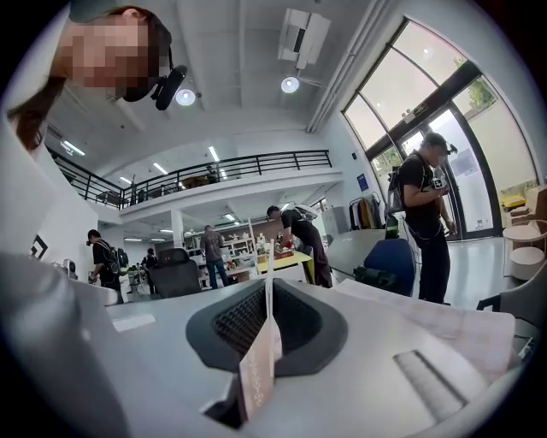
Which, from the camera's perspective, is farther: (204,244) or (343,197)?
(343,197)

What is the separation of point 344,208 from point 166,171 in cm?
861.9

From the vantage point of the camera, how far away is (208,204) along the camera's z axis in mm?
3545

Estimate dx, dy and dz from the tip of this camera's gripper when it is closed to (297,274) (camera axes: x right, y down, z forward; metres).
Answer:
(0.176, 0.338, 0.710)

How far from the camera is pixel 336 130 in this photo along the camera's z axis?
3.683m

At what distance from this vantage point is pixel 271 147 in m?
4.204

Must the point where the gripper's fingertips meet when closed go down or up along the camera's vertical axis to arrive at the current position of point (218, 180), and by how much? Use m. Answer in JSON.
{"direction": "up", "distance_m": 1.145}

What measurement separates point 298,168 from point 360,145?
2.055m

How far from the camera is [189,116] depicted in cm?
379.6

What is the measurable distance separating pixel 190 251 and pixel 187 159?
4806mm

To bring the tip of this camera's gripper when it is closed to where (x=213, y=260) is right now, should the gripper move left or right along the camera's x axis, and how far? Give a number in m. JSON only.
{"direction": "left", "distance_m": 1.294}

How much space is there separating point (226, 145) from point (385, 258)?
638.4 cm

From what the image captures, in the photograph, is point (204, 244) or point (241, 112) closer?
point (204, 244)

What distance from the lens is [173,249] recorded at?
3.829ft

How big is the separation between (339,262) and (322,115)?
184.96 inches

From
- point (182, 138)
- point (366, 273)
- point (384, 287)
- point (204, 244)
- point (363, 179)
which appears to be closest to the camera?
point (384, 287)

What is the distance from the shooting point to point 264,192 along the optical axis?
3.708 meters

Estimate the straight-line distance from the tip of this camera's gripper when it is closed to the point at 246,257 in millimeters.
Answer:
3412

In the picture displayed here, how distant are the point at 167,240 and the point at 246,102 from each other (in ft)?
27.848

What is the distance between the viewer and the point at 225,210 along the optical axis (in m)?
5.341

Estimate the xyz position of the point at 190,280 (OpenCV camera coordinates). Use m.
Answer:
(-0.866, 0.674, 1.141)

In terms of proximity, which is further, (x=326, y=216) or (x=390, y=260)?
(x=326, y=216)

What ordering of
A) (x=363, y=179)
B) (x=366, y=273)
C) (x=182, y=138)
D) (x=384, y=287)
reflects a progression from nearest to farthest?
1. (x=384, y=287)
2. (x=366, y=273)
3. (x=363, y=179)
4. (x=182, y=138)

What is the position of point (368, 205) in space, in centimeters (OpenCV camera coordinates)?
(246.8, -26.4, 287.3)

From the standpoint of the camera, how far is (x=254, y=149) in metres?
4.137

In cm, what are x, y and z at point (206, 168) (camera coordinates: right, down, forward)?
(-213.2, -151.3, 375.9)

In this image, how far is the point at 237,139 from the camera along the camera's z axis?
4.207 m
